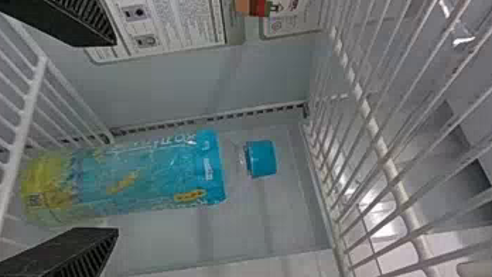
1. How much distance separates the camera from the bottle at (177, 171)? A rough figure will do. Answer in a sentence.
The camera is 23 cm from the bottle at (177, 171).
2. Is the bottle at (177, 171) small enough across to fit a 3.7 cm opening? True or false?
false
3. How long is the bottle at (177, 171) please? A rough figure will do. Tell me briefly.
close to 20 cm
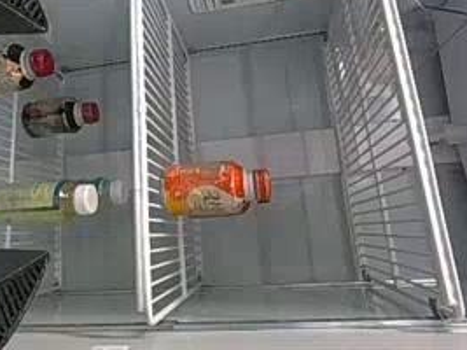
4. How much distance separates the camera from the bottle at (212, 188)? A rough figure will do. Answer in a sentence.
The camera is 45 cm from the bottle at (212, 188).
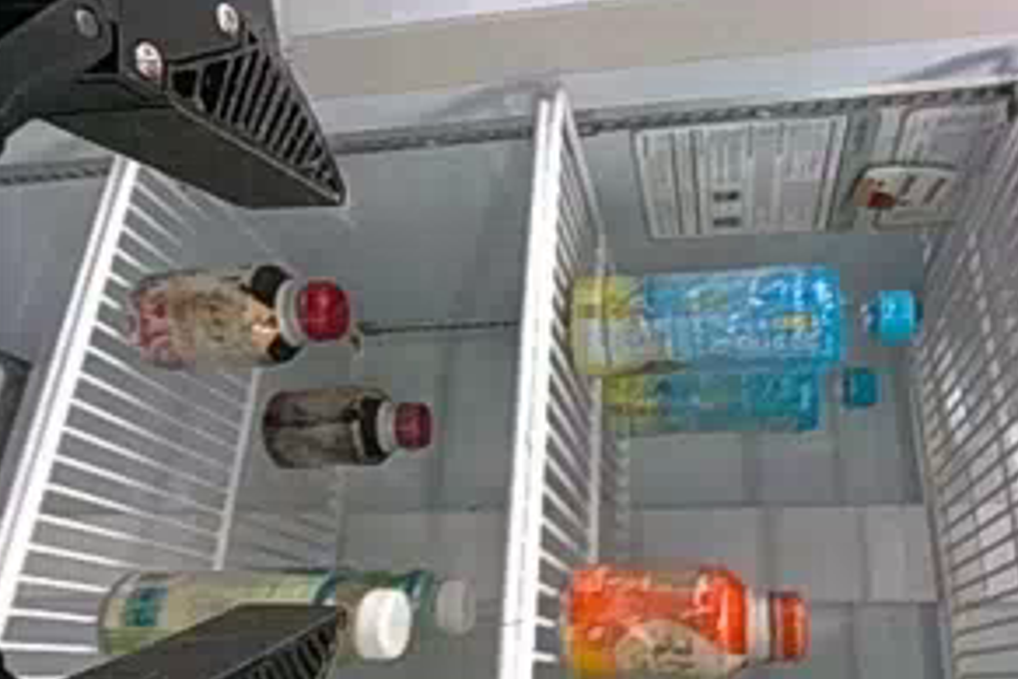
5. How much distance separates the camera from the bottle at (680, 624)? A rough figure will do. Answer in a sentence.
The camera is 40 cm from the bottle at (680, 624).
